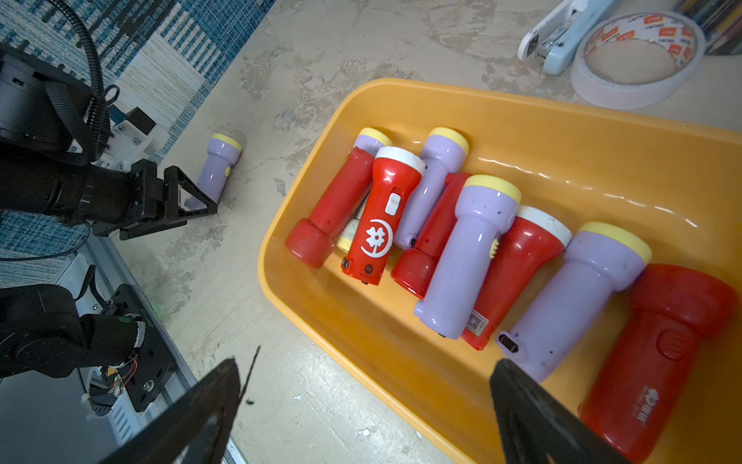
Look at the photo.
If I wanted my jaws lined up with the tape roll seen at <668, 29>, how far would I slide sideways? Right 28.8 cm
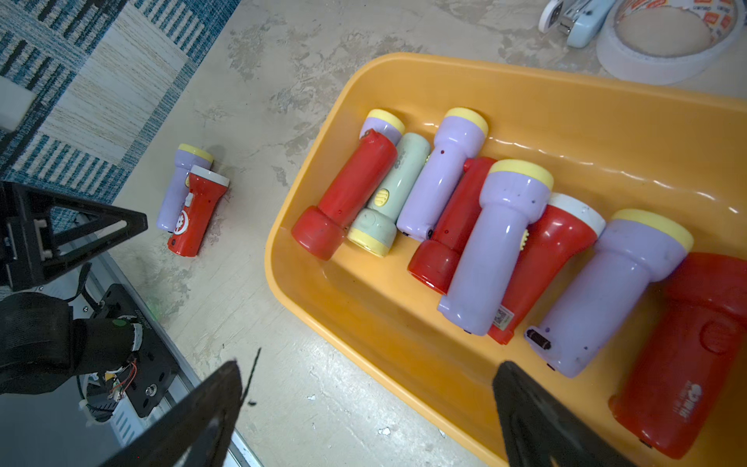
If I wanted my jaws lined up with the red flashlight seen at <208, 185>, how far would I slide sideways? Left 22.4 cm
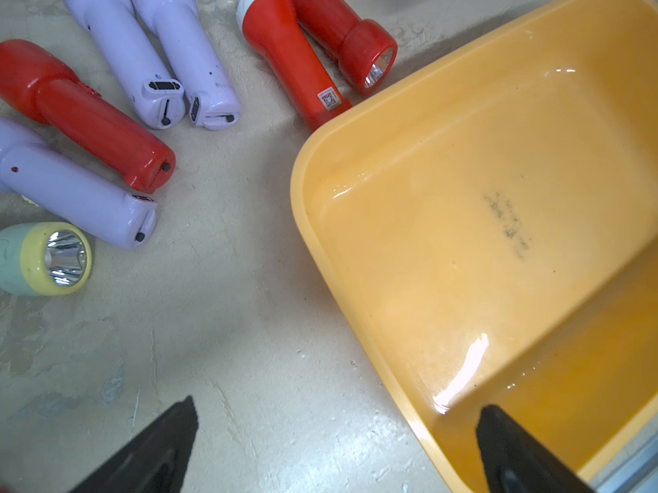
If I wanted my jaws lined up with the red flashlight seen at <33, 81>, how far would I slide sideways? Left 21.0 cm
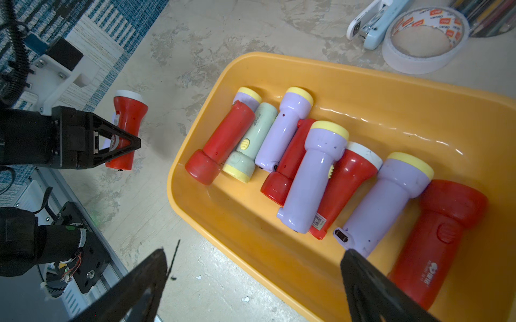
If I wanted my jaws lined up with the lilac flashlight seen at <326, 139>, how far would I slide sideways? Right 8.2 cm
